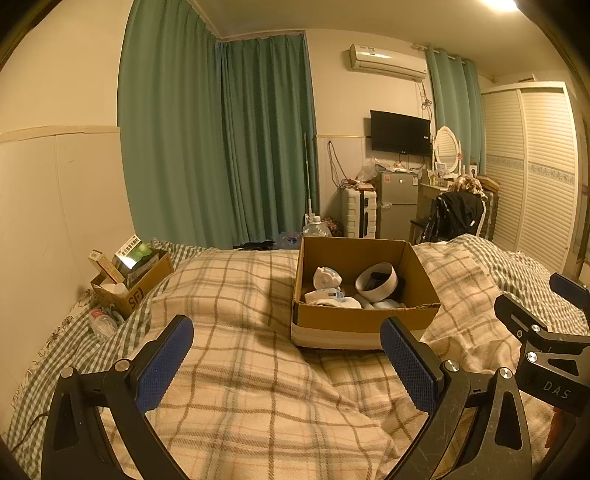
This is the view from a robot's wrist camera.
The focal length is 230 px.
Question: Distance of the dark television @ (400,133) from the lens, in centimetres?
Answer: Around 186.5 cm

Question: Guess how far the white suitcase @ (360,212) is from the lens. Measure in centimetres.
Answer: Around 184.7 cm

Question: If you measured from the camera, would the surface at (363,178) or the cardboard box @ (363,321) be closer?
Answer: The cardboard box @ (363,321)

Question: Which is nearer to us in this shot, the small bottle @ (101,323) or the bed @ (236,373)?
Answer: The bed

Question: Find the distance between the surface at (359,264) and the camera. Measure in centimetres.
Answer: Around 43.6 cm

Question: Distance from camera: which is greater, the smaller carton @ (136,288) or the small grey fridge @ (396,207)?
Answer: The small grey fridge

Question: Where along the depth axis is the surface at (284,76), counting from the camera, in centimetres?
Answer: Around 181.1 cm

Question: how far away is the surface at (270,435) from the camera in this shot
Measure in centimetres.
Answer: Around 15.9 cm

